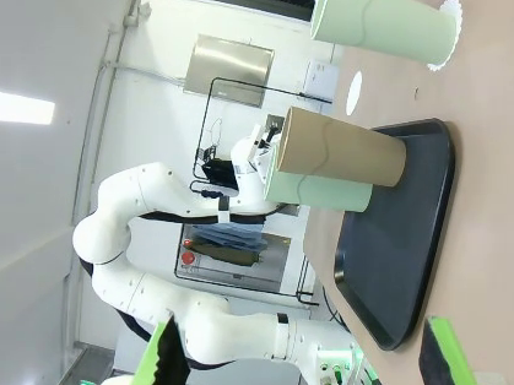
Would lifting the white lacy paper doily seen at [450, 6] straight up in the picture leave it on the right side of the image?
Answer:
Yes
To shove the white lacy paper doily toward the middle of the image, which side of it do you press on, right or left?
Answer:
Right
Turn the image a quarter turn counterclockwise. Which of the tan cup seen at [322, 145] or the white lacy paper doily would then be further right?
Answer:
The tan cup
